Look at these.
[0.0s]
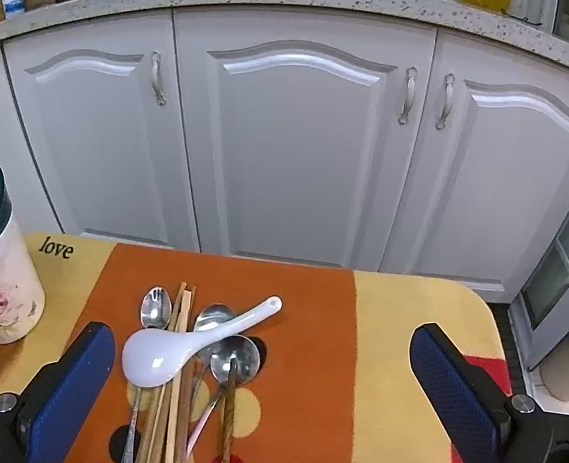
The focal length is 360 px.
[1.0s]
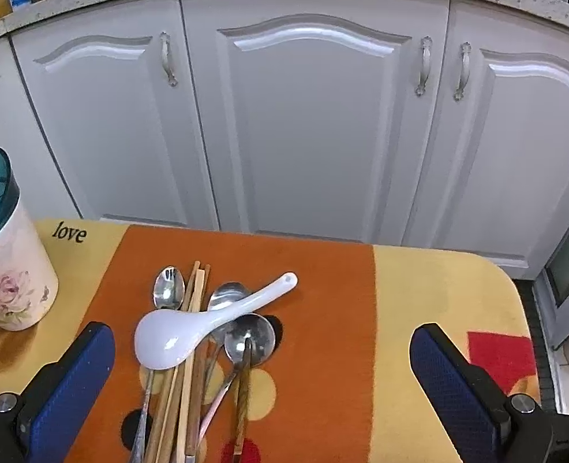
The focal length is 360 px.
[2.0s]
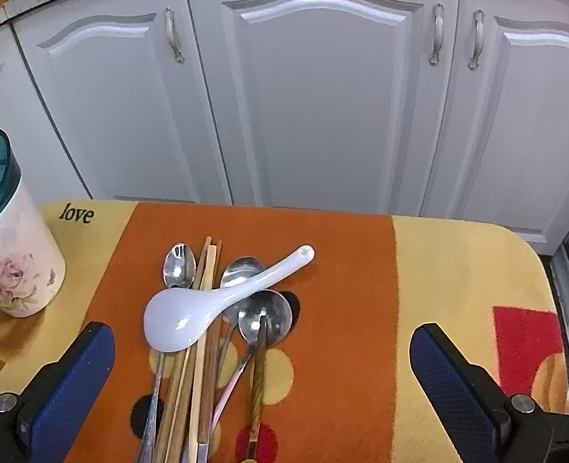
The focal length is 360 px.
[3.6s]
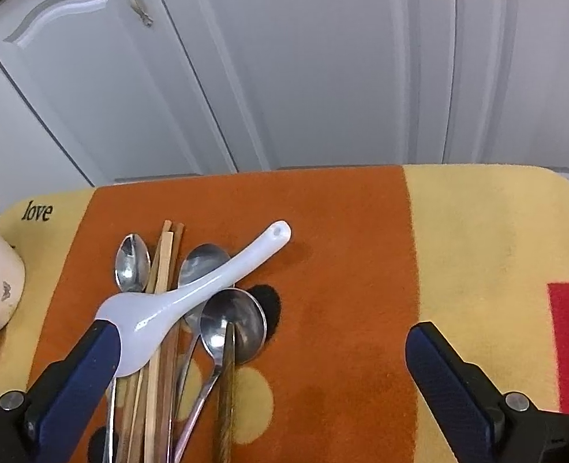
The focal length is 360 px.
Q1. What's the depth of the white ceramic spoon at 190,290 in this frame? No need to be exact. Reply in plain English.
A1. The z-distance from the camera to the white ceramic spoon at 190,290 is 20 centimeters.

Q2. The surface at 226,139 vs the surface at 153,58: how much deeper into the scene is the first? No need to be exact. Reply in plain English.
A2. The difference in camera distance, the surface at 226,139 minus the surface at 153,58, is 16 centimeters.

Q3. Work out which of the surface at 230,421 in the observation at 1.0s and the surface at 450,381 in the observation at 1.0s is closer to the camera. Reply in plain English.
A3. From the camera's viewpoint, the closer of the surface at 230,421 in the observation at 1.0s and the surface at 450,381 in the observation at 1.0s is the surface at 450,381 in the observation at 1.0s.

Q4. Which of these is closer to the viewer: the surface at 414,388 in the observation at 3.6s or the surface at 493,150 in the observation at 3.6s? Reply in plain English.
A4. For the surface at 414,388 in the observation at 3.6s versus the surface at 493,150 in the observation at 3.6s, closer to the camera is the surface at 414,388 in the observation at 3.6s.

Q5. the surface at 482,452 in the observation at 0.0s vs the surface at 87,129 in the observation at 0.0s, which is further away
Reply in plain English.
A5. Comparing the surface at 87,129 in the observation at 0.0s and the surface at 482,452 in the observation at 0.0s, the more distant object is the surface at 87,129 in the observation at 0.0s.

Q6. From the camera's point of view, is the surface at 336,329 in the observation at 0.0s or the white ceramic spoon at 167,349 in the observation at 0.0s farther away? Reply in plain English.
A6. Of the white ceramic spoon at 167,349 in the observation at 0.0s and the surface at 336,329 in the observation at 0.0s, the camera is farther from the surface at 336,329 in the observation at 0.0s.

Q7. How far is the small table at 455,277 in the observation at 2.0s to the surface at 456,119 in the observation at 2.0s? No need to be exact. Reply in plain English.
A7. The actual distance between the small table at 455,277 in the observation at 2.0s and the surface at 456,119 in the observation at 2.0s is close to 43 centimeters.

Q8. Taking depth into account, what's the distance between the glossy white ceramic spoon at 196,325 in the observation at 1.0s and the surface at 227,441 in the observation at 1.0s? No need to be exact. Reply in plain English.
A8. Measured in 3D, the distance from the glossy white ceramic spoon at 196,325 in the observation at 1.0s to the surface at 227,441 in the observation at 1.0s is 9 centimeters.

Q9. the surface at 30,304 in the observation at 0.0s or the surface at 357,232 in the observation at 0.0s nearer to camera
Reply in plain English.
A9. Checking the surface at 30,304 in the observation at 0.0s against the surface at 357,232 in the observation at 0.0s, the one with less depth is the surface at 30,304 in the observation at 0.0s.

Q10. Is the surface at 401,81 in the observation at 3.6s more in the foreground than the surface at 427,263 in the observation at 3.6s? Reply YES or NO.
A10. NO

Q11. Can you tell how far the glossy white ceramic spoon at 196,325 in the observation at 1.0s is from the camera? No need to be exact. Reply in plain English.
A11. From where the picture was taken, the glossy white ceramic spoon at 196,325 in the observation at 1.0s is about 27 centimeters away.

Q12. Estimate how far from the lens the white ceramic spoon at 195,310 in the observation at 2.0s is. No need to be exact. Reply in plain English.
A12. The estimated depth of the white ceramic spoon at 195,310 in the observation at 2.0s from the camera is 25 centimeters.

